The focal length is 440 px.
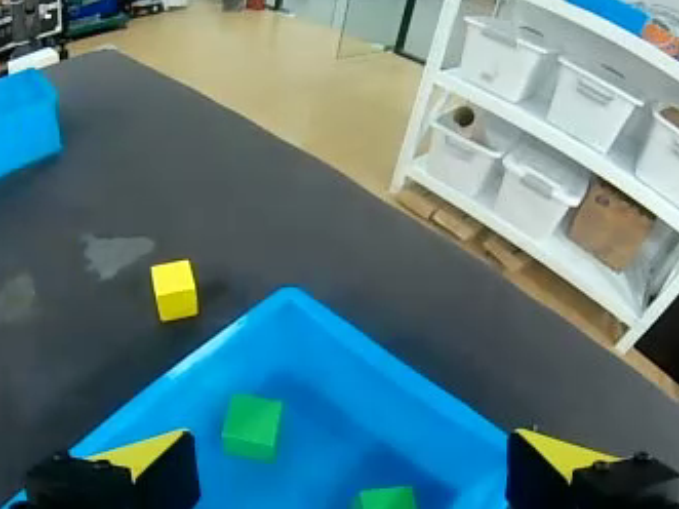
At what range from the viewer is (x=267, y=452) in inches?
9.00

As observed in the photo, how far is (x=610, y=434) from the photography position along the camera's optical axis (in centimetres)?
28.5

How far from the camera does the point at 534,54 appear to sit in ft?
3.805

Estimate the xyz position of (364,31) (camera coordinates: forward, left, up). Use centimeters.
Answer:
(311.0, -16.6, 176.5)

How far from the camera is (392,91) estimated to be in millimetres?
2571

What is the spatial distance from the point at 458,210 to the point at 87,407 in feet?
5.200

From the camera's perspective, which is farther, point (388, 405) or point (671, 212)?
point (671, 212)

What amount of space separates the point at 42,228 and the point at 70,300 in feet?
0.363

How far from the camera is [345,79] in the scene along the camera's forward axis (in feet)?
8.439

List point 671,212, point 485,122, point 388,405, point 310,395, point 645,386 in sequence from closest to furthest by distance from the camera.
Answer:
1. point 388,405
2. point 310,395
3. point 645,386
4. point 671,212
5. point 485,122

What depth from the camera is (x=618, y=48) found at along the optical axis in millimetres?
1262

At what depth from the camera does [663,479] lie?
2.27 inches

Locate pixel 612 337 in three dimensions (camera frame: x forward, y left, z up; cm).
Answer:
(136.9, -101.4, -29.7)

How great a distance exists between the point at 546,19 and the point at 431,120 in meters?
0.669

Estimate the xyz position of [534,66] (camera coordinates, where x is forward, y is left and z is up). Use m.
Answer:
(1.187, -0.602, 0.610)

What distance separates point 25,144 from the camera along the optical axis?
397 millimetres

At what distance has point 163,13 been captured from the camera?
334.0cm

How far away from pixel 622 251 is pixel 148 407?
1616 millimetres

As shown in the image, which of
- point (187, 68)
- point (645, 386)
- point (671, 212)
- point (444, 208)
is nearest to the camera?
point (645, 386)

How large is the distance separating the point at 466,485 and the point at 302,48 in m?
3.166

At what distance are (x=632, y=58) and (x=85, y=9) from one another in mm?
3733

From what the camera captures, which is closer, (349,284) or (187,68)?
(349,284)

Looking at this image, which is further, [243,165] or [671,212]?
[671,212]
